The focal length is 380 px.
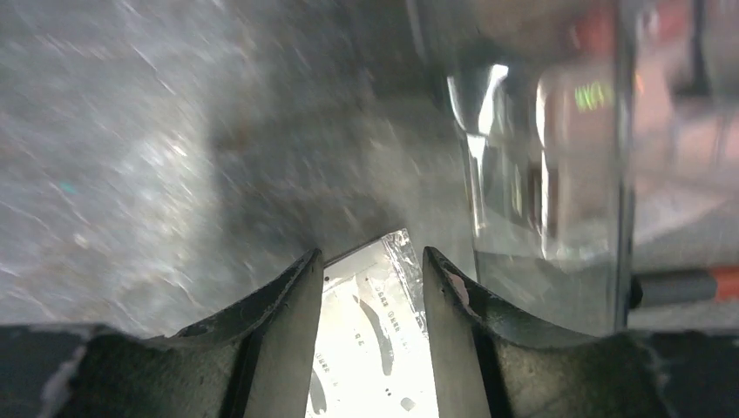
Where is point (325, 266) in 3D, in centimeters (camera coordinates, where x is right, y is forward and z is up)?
(-2.1, 15.5, -2.3)

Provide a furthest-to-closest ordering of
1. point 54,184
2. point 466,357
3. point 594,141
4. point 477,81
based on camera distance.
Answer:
point 594,141 → point 477,81 → point 54,184 → point 466,357

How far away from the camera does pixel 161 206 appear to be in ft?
0.42

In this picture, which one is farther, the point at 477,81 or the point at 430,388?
the point at 430,388

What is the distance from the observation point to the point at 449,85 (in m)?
0.15

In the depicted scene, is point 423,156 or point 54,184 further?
point 423,156

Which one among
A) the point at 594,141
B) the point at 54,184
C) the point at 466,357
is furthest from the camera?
the point at 594,141

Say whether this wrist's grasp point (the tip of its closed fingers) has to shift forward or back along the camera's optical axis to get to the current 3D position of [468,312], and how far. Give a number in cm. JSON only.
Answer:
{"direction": "back", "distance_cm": 6.5}

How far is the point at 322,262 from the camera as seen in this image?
150 millimetres

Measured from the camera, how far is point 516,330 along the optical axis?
0.07 m

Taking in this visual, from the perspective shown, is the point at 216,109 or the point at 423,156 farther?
the point at 423,156

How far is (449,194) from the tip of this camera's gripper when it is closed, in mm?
45

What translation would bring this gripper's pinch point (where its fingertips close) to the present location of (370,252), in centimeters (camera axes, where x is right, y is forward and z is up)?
(0.0, 1.1, 0.0)

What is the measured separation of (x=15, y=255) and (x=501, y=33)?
189 mm

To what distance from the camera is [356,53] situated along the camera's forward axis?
134mm

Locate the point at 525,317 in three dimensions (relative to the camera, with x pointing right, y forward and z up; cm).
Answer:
(3.3, 8.2, -2.4)

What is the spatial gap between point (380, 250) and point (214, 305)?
2.72 inches

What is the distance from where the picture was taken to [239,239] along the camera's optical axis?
0.463 ft

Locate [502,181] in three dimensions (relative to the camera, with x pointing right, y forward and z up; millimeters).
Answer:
(58, 171, 13)

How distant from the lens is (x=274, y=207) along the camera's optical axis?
0.465 ft

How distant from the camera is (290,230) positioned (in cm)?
14.6

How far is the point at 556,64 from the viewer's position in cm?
16.1

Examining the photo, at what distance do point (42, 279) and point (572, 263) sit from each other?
228mm

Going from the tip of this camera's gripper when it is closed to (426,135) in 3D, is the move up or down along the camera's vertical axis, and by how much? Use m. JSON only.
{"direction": "up", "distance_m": 0.049}

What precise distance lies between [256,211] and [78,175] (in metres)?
0.06

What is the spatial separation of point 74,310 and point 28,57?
0.08 metres

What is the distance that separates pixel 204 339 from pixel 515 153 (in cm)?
14.7
